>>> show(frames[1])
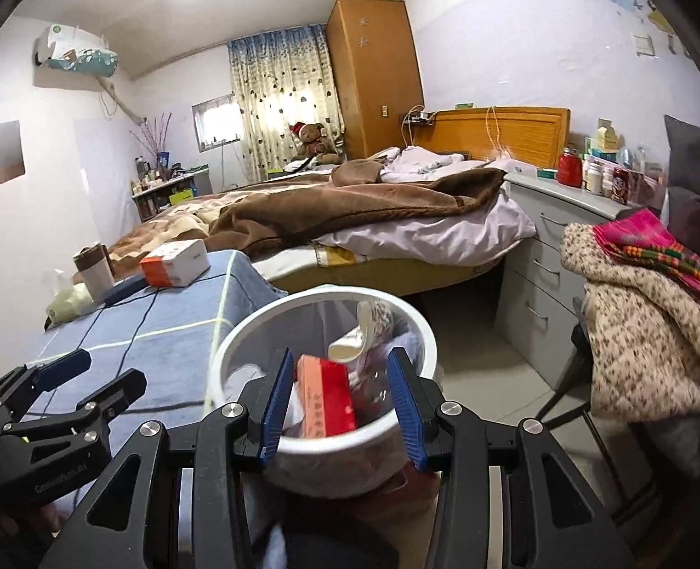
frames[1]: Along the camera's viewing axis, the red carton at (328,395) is 29.2 cm out.
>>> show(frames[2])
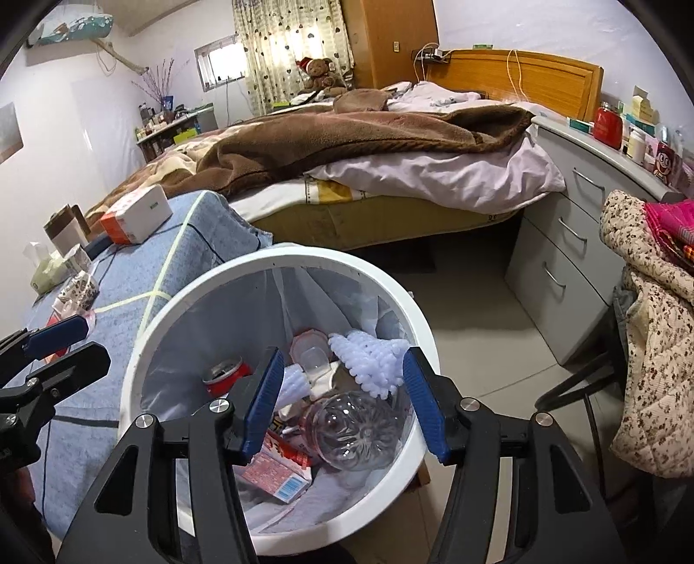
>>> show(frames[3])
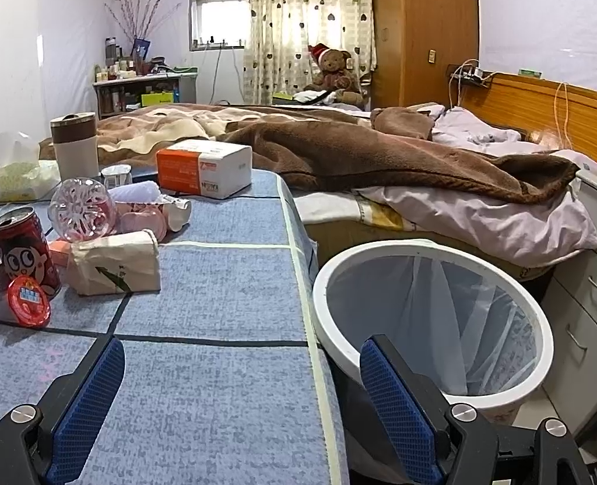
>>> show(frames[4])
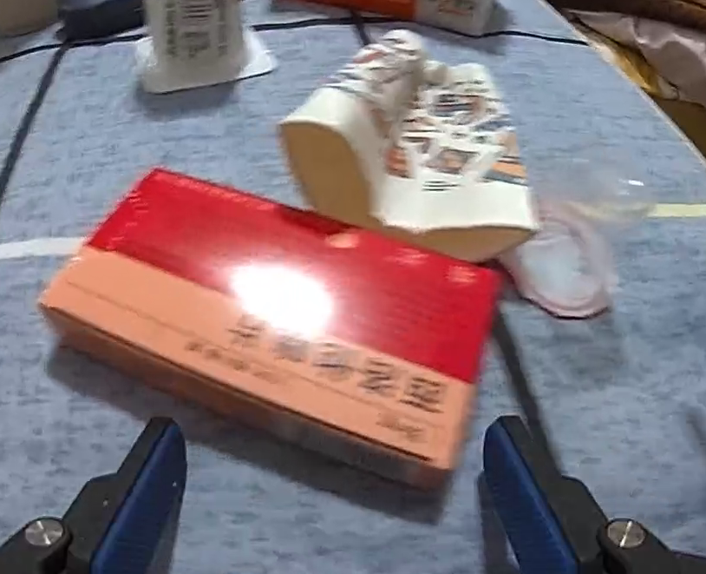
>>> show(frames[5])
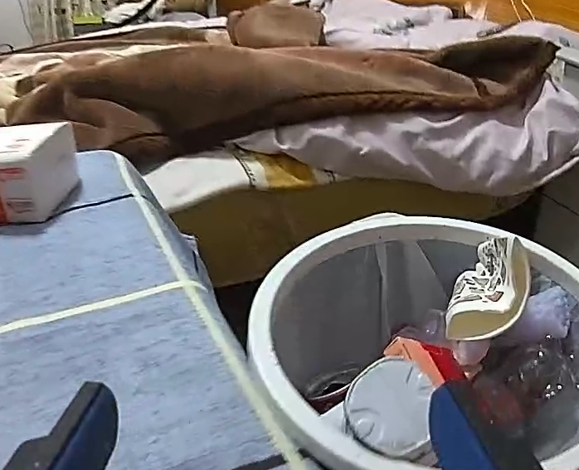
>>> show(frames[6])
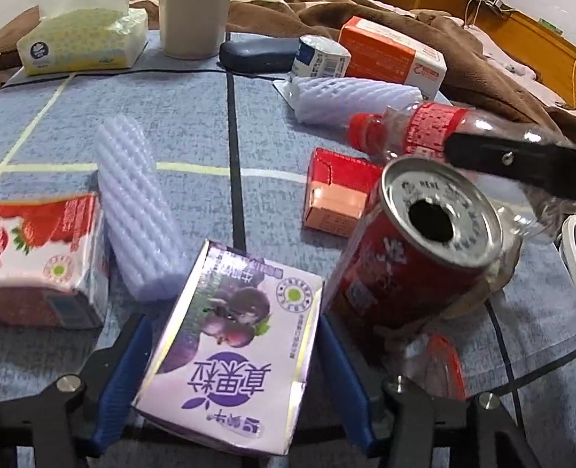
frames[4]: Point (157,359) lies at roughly 11.8 cm from the camera.
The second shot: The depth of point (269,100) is 204.1 cm.
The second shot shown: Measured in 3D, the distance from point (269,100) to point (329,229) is 226.6 cm.
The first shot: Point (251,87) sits 215.0 cm from the camera.
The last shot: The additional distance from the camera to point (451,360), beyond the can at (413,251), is 2.3 cm.
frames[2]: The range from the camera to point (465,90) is 108.7 cm.
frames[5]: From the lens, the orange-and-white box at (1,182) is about 39.5 cm away.
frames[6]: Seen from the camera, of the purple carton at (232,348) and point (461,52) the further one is point (461,52).
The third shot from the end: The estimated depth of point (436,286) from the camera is 13.8 cm.
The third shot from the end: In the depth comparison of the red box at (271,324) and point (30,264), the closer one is the red box at (271,324).
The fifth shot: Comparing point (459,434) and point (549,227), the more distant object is point (549,227).
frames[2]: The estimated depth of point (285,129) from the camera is 58.7 cm.
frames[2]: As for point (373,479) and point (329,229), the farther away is point (329,229).
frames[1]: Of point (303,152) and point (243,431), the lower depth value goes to point (243,431).
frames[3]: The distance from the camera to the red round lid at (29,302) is 23.9 cm.
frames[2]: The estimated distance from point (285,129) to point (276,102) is 208.7 cm.
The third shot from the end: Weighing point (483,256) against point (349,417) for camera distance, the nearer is point (349,417).
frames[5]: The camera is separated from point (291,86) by 77.2 cm.
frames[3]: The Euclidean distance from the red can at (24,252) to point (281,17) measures 281.5 cm.
